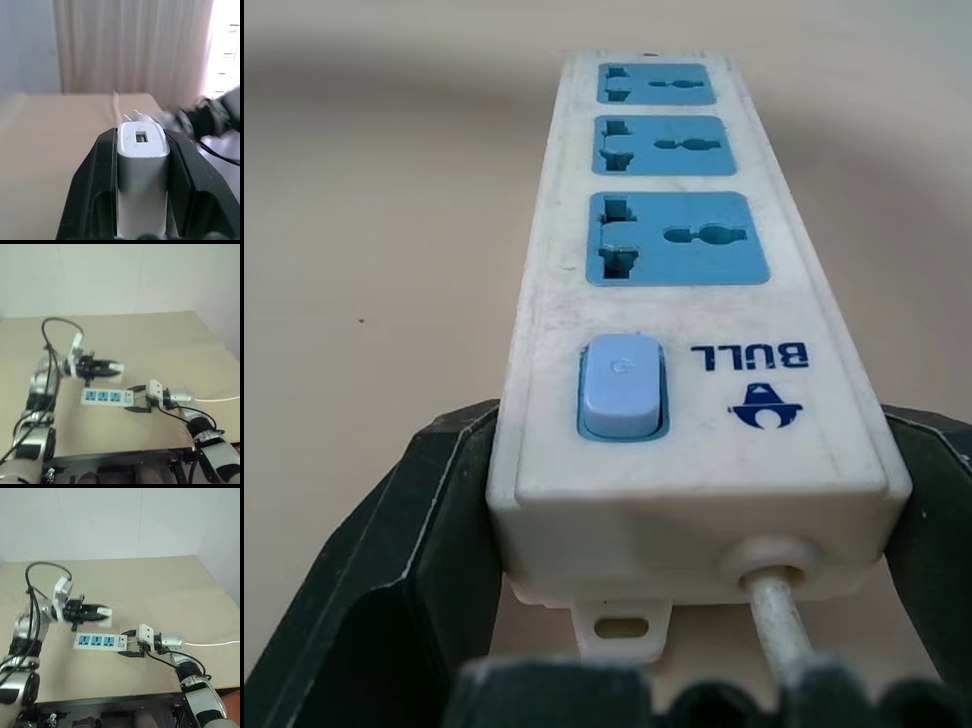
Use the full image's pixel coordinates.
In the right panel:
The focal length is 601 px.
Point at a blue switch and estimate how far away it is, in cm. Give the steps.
Location: (617, 389)
Edge pixels: (579, 387), (665, 387)
Span in the image = 665 − 579 = 86 px
Physical span ≈ 1.1 cm
Distance from the camera = focal length × physical span ÷ span in the image = 601 × 1.1 ÷ 86 = 7.7 cm
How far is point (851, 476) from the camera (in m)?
0.07
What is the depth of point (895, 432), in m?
0.08
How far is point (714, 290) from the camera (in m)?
0.10
